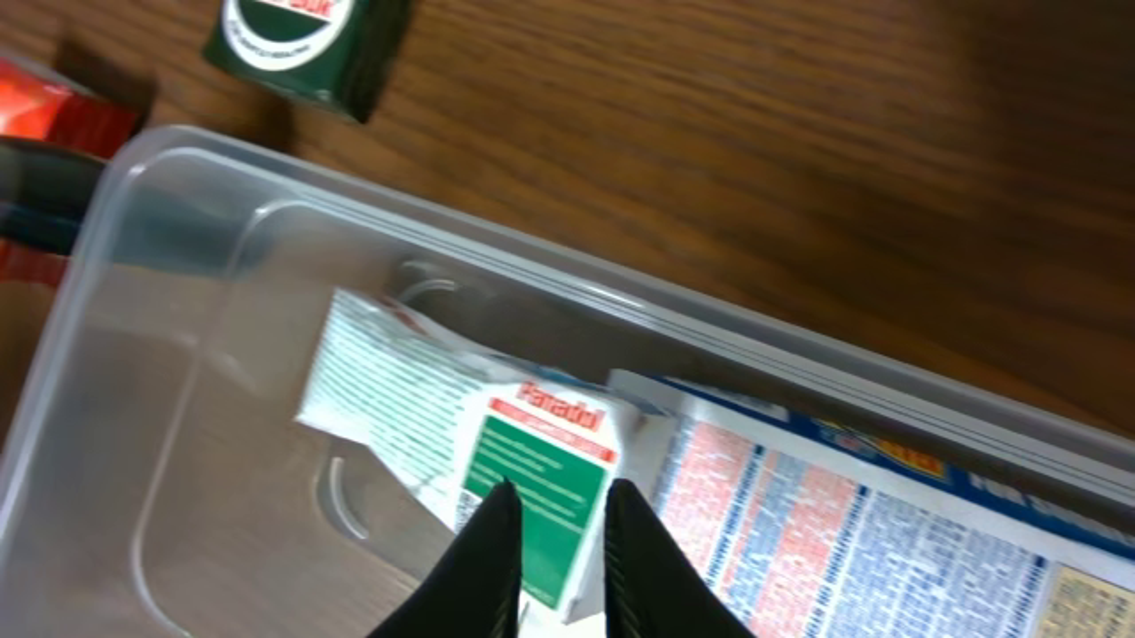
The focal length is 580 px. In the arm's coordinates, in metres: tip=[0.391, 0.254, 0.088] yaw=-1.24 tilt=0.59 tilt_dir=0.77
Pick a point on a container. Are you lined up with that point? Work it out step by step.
Container: at (203, 521)
Where the gripper would land: (610, 483)
Error right in the image ≈ -0.181 m
Error up in the image ≈ -0.037 m
Image right, in the arm's axes = (cos(yaw), sin(yaw)) = (cos(-1.24), sin(-1.24)) = (0.325, -0.946)
Image up, in the arm's axes = (-sin(yaw), cos(yaw)) = (0.946, 0.325)
Move = error right × image right + error up × image up = -0.181 × (0.325, -0.946) + (-0.037) × (0.946, 0.325) = (-0.094, 0.159) m
Goal = tip + move = (0.391, 0.254) + (-0.094, 0.159) = (0.297, 0.413) m
Length of the move = √((-0.094)² + 0.159²) = 0.185 m
Lined up (within 0.02 m)? 0.185 ≥ 0.02, so no
